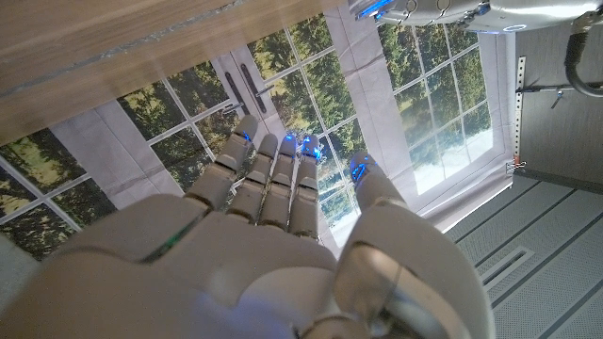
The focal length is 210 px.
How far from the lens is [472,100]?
80.2cm

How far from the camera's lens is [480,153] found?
2.903 feet

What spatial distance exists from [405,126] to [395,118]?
54mm

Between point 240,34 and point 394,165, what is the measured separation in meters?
0.613

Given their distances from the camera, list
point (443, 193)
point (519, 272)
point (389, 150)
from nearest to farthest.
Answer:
point (389, 150) → point (443, 193) → point (519, 272)

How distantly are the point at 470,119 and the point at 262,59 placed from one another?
2.644 feet

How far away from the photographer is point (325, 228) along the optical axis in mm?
757

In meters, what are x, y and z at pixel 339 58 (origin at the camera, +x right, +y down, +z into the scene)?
(0.101, -0.320, 0.618)

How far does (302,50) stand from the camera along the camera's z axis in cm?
58.2

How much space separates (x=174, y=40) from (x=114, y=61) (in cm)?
8.6

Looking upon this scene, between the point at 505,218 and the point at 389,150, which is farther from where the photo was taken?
the point at 505,218

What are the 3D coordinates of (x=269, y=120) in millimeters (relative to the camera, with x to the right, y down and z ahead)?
(-101, -150, 603)

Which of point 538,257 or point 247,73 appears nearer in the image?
point 247,73

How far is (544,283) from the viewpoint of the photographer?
118.5 cm

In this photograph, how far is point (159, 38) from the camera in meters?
0.291

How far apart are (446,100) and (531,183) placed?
1.749m

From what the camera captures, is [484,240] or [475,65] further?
[484,240]

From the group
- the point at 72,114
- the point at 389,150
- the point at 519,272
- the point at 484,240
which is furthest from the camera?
the point at 484,240

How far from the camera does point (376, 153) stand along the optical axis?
737 millimetres

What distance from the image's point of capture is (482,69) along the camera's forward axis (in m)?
0.779

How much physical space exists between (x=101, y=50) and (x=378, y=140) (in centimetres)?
68.5

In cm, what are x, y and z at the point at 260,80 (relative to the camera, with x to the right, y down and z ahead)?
(-12.1, -24.1, 56.9)

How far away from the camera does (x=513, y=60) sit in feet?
2.665
